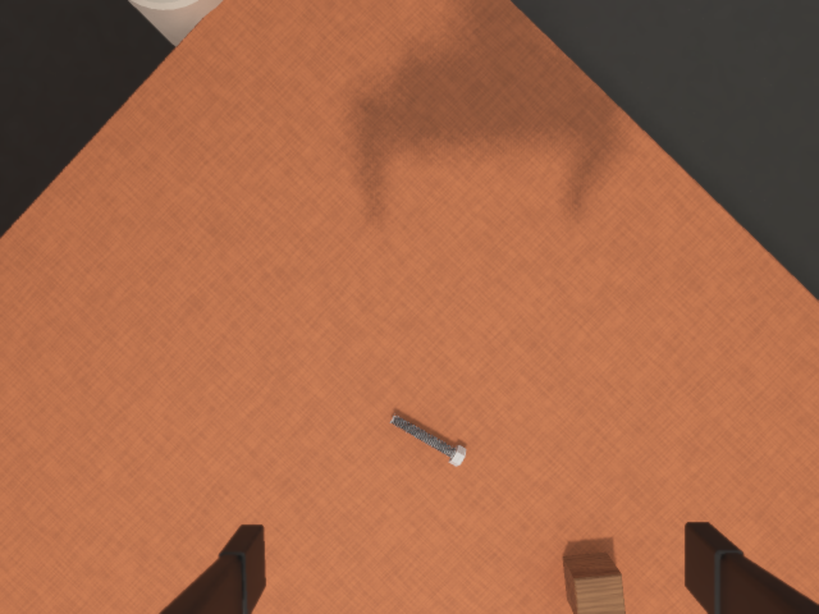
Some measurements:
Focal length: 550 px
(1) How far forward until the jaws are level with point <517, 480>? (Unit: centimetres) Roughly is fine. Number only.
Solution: 25
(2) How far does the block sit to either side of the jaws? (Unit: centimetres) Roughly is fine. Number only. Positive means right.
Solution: 10
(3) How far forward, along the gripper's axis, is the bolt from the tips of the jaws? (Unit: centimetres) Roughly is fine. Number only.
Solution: 24
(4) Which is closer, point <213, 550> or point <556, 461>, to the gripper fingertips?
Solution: point <556, 461>
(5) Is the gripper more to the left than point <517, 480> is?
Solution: Yes.
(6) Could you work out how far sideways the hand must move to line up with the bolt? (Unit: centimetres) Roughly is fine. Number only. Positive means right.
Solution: -1
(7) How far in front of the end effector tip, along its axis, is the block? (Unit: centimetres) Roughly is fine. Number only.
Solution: 22
